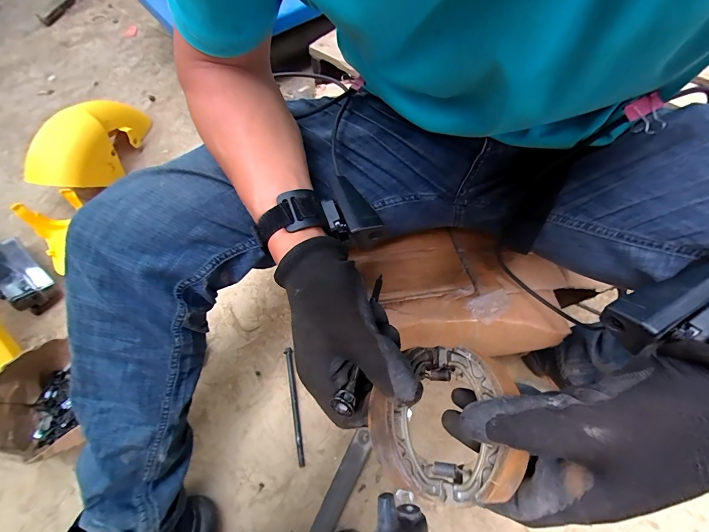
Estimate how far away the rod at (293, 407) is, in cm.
56.0
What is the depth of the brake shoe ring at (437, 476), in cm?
21.4
